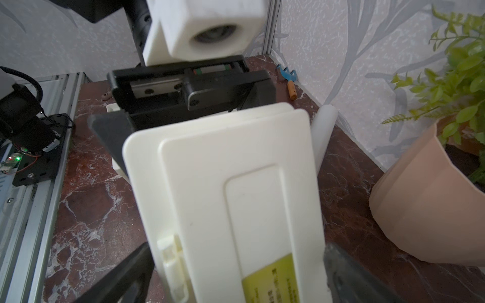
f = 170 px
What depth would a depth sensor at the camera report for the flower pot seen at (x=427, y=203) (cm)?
approx. 24.4cm
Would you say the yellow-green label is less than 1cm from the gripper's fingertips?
no
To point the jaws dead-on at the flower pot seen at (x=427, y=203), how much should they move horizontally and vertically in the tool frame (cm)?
right by 27.2cm / down by 8.2cm
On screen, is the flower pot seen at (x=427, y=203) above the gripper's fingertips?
yes
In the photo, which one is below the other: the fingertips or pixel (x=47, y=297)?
pixel (x=47, y=297)
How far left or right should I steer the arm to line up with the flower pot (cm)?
right by 27.2cm
